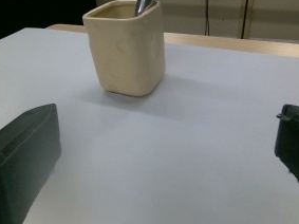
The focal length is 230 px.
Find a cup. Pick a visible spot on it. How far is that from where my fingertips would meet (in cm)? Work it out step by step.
Where the fingertips would meet: pixel (164, 114), depth ~ 11.2 cm
Cup: pixel (126, 48), depth ~ 26.4 cm
Forward = object depth - fingertip depth = 26.4 - 11.2 = 15.2 cm
Right of the fingertips ~ -3.2 cm
Down from the fingertips ~ -6.5 cm
Straight-line distance = sqrt(forward**2 + right**2 + down**2) = sqrt(15.2**2 + (-3.2)**2 + (-6.5)**2) = 16.8 cm
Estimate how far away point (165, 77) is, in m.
0.347
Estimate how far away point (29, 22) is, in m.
1.197
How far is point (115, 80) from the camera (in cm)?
30.4
